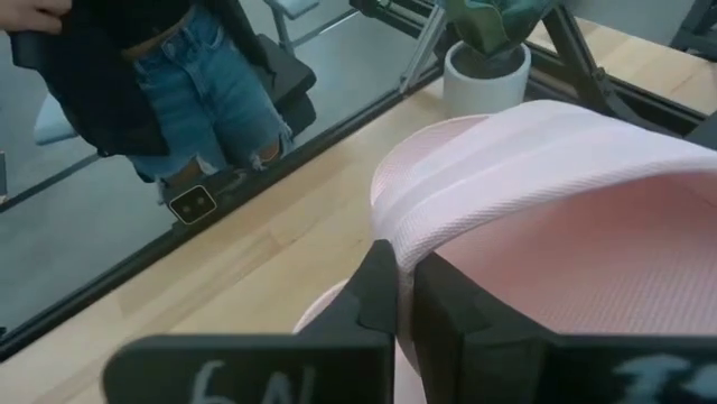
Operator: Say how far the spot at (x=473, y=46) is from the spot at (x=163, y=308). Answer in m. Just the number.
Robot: 0.444
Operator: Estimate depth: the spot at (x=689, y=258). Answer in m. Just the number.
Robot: 0.123
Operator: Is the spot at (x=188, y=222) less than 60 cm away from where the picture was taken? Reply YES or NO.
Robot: YES
